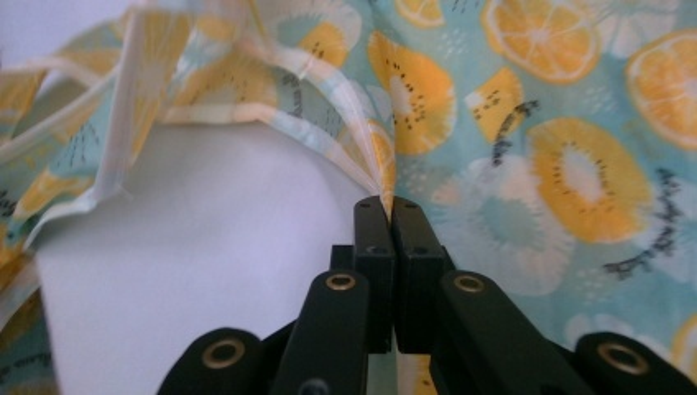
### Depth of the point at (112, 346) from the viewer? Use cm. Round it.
11 cm

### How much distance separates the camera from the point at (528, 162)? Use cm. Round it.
13 cm

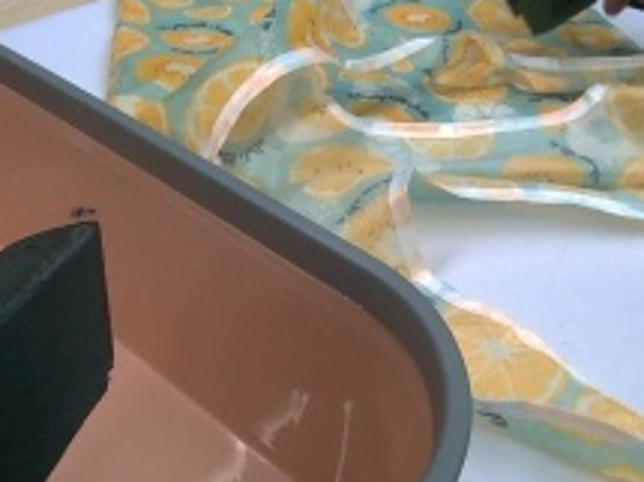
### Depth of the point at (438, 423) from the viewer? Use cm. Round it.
12 cm

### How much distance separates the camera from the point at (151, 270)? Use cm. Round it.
19 cm

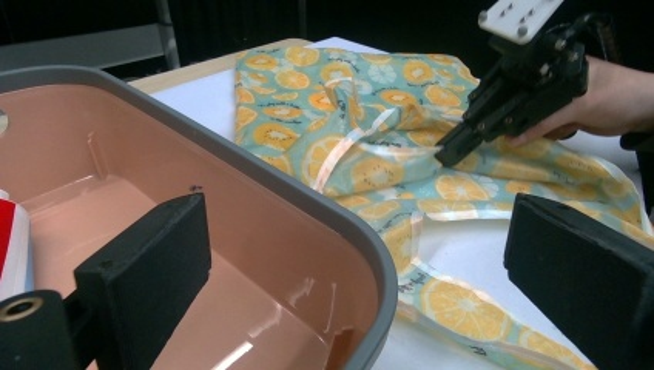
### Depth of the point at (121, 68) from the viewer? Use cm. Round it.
164 cm

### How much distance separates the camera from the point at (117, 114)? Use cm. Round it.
23 cm

